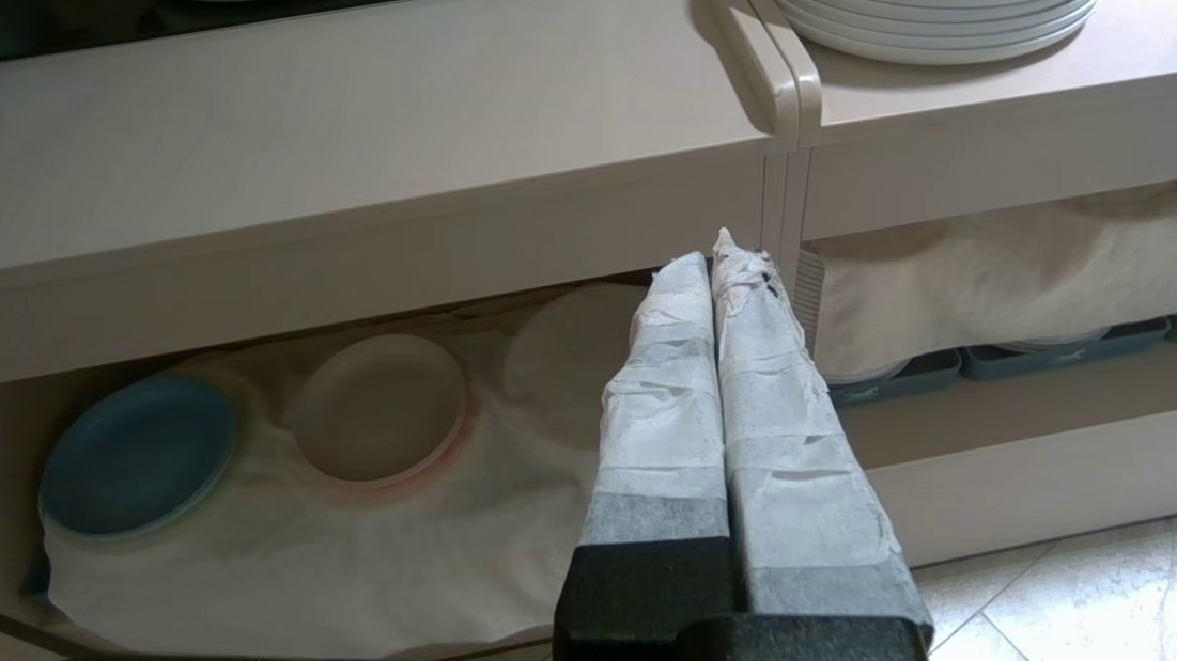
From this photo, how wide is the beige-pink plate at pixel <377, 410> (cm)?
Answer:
19.3 cm
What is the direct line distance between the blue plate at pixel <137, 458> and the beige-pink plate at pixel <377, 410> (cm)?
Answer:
27.5 cm
